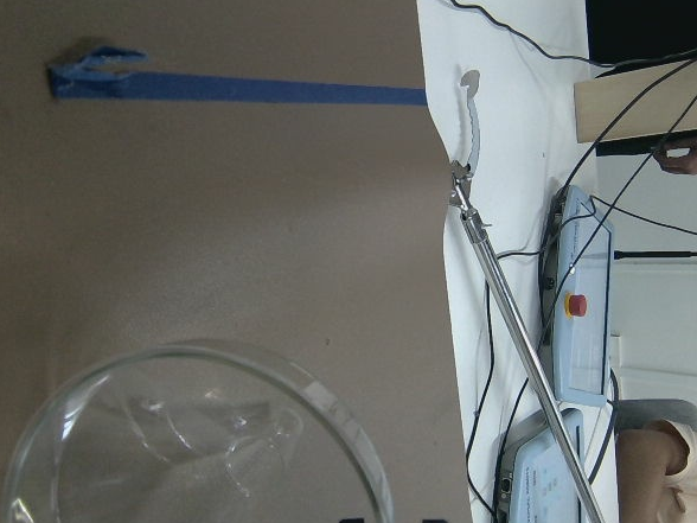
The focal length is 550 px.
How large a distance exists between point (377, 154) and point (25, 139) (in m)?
0.18

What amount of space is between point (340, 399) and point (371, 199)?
0.11 metres

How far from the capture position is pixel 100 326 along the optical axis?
188 mm

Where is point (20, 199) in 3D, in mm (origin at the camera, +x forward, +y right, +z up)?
(169, -100, 19)

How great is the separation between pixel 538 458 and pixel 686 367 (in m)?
1.79

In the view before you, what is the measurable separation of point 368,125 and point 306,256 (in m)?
0.09

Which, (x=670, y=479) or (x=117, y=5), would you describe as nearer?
(x=117, y=5)

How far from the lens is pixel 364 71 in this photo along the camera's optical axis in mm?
294

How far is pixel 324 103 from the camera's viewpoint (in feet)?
0.89

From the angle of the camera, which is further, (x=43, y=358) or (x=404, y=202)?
(x=404, y=202)

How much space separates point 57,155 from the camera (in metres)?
0.18

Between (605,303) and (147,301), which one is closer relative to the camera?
(147,301)

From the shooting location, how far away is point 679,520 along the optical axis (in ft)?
3.57

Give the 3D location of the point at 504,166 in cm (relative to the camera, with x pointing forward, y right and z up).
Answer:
(66.3, 18.9, 11.5)

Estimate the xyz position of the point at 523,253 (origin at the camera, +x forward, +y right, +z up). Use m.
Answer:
(0.694, 0.221, 0.011)

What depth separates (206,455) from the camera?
21.3cm

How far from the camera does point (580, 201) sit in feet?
2.54

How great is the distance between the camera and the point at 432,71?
540 mm

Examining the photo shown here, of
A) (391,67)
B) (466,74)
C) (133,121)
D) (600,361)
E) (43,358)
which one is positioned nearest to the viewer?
(43,358)

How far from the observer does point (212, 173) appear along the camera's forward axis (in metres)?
0.22

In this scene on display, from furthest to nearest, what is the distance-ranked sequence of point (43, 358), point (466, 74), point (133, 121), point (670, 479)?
1. point (670, 479)
2. point (466, 74)
3. point (133, 121)
4. point (43, 358)

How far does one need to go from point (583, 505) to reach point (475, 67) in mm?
560

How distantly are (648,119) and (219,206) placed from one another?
0.77 meters
